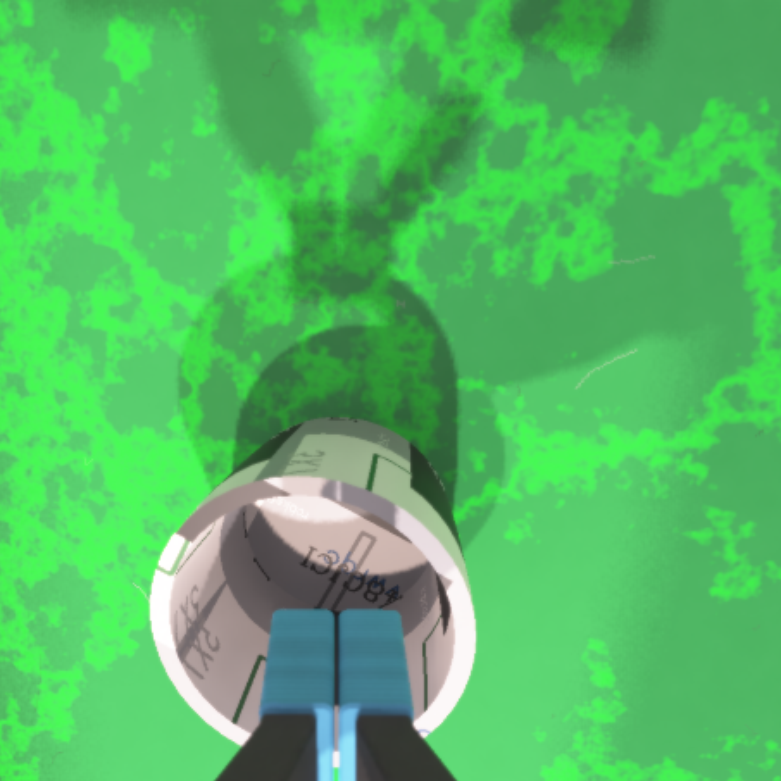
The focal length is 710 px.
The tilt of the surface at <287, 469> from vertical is 0°.
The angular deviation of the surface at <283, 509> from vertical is 90°.
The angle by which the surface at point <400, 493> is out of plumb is 2°.
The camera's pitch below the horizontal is 76°.
